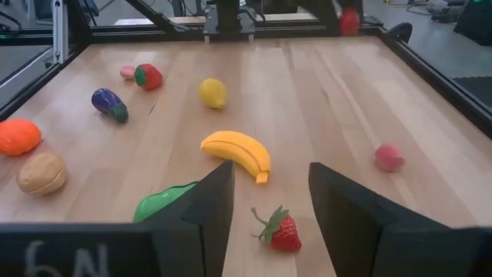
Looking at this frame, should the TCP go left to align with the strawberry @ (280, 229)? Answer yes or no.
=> no
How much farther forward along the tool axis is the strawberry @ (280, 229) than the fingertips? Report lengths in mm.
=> ~81 mm
